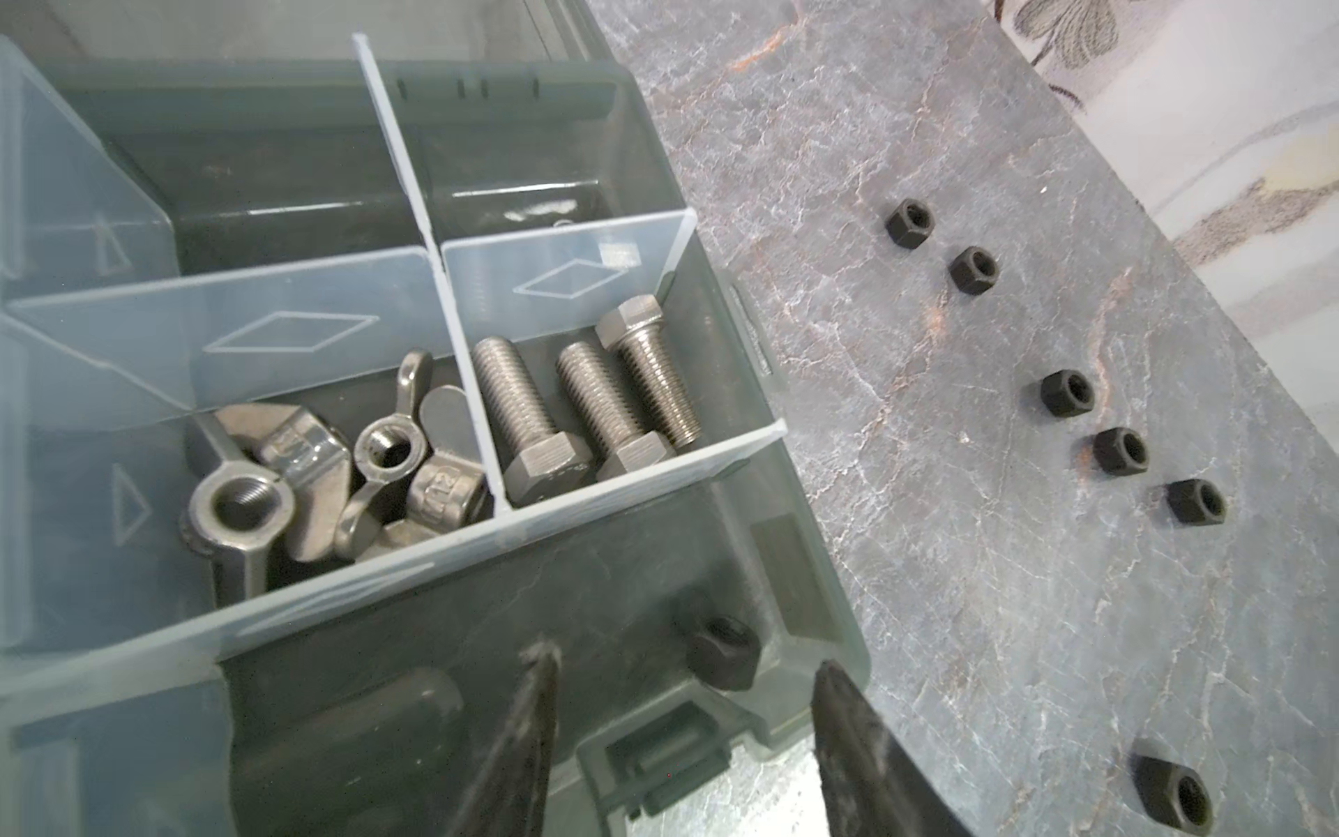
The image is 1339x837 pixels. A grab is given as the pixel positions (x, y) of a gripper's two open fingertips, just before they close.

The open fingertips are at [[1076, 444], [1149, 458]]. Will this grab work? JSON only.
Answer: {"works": true}

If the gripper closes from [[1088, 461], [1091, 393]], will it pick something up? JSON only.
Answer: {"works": false, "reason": "slips"}

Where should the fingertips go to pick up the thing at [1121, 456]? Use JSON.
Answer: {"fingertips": [[1094, 410], [1135, 499]]}

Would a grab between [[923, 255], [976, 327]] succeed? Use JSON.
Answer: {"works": false, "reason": "misses"}

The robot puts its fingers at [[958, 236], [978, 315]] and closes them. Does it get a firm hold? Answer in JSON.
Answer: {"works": true}

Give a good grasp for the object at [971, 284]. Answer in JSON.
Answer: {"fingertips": [[943, 242], [996, 310]]}

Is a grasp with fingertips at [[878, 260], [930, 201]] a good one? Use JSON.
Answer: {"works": true}

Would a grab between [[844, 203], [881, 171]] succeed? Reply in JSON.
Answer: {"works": false, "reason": "misses"}

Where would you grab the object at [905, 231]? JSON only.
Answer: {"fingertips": [[877, 198], [935, 259]]}

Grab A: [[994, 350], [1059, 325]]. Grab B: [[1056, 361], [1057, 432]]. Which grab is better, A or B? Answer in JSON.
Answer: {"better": "B", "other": "misses"}

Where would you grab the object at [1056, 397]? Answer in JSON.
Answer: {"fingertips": [[1063, 365], [1065, 437]]}

